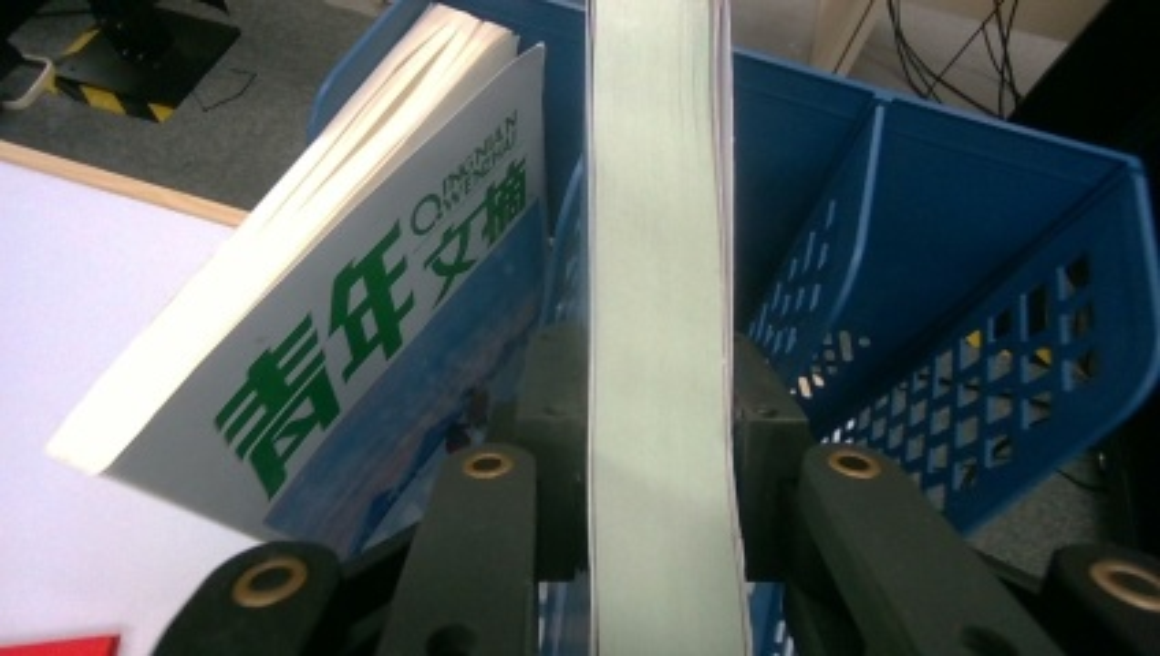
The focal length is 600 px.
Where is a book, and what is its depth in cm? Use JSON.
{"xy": [307, 378], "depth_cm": 18.8}
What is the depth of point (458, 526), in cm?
6.0
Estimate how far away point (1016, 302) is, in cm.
22.6
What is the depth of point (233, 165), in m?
1.31
